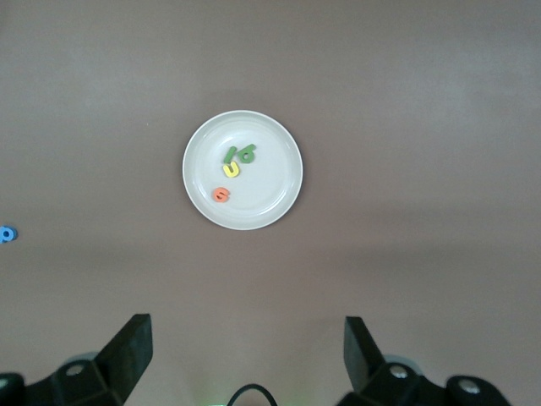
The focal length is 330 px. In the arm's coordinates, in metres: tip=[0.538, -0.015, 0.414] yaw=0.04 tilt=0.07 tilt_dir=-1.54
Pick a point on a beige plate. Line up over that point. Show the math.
Beige plate: pixel (270, 190)
Where the gripper would land: (264, 193)
Offset right in the picture ≈ 0.012 m
Offset up in the picture ≈ 0.006 m
Picture right, in the arm's axes = (cos(yaw), sin(yaw)) = (cos(0.04), sin(0.04)) = (0.999, 0.040)
Picture up, in the arm's axes = (-sin(yaw), cos(yaw)) = (-0.040, 0.999)
Move = offset right · picture right + offset up · picture up = 0.012 · (0.999, 0.040) + 0.006 · (-0.040, 0.999) = (0.012, 0.006) m
New position = tip + move = (0.538, -0.015) + (0.012, 0.006) = (0.550, -0.009) m
Distance to move = √(0.012² + 0.006²) = 0.013 m
Already lined up (within 0.02 m)? 0.013 < 0.02, so yes
